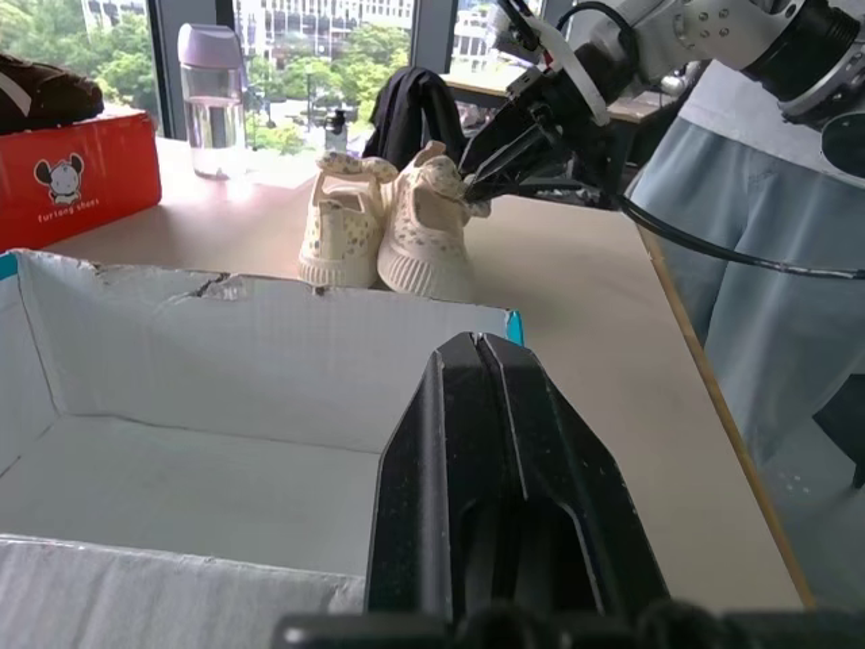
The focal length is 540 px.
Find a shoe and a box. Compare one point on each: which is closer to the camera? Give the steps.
Shoe: at (346, 217), depth ≈ 38.2 cm
Box: at (73, 179), depth ≈ 42.9 cm
Comparison: 38.2 < 42.9
Answer: shoe
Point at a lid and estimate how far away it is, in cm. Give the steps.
Location: (206, 46)
Edge pixels: (178, 44), (240, 48)
Size in pixels = sqrt((240 - 178)^2 + (48 - 44)^2) = 62 px
Actual size ≈ 6.2 cm
Depth = focal length * actual size / size in pixels = 540 * 6.2 / 62 = 54.0 cm
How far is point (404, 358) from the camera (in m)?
0.226
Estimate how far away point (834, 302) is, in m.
0.650
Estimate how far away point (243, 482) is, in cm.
23.2
